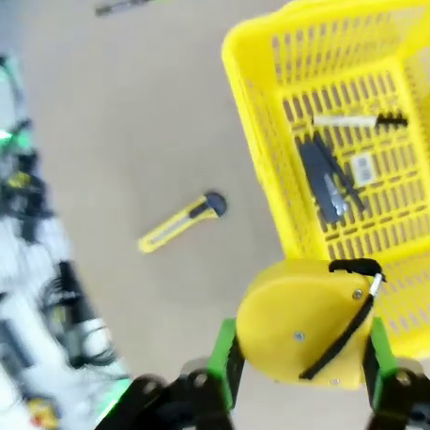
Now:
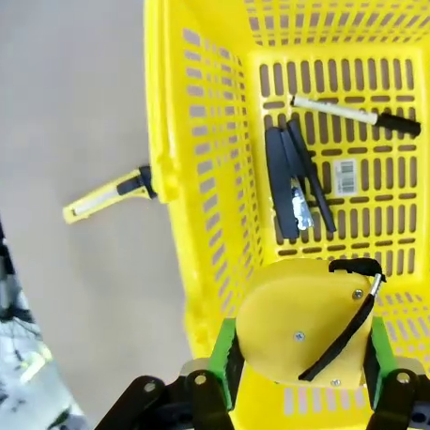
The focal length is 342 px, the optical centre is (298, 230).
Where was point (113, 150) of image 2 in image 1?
[178, 185]
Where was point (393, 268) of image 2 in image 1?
[415, 231]
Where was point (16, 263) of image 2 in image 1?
[96, 300]
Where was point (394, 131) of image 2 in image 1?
[390, 125]
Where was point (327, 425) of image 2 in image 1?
[395, 343]
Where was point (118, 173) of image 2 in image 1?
[187, 201]
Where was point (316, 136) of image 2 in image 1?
[335, 144]
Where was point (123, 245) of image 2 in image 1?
[198, 261]
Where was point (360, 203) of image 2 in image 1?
[378, 187]
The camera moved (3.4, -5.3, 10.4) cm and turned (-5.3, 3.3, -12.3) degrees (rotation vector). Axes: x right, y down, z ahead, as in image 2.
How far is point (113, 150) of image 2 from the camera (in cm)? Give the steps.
In image 1: (178, 185)
Lens distortion: too large to triangulate
Depth by eye ~ 34.1 cm
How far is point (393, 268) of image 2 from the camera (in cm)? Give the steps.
In image 1: (415, 231)
Lens distortion: too large to triangulate
Depth by eye ~ 39.2 cm
